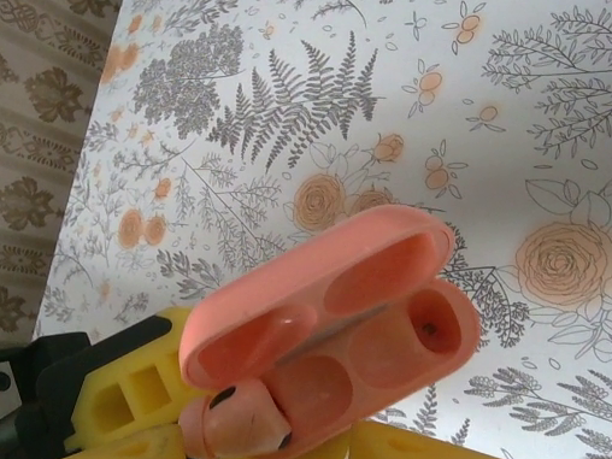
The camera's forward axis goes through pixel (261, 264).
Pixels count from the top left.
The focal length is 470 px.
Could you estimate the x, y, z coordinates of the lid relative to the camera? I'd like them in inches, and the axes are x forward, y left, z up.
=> (3.7, -0.8, 0.0)
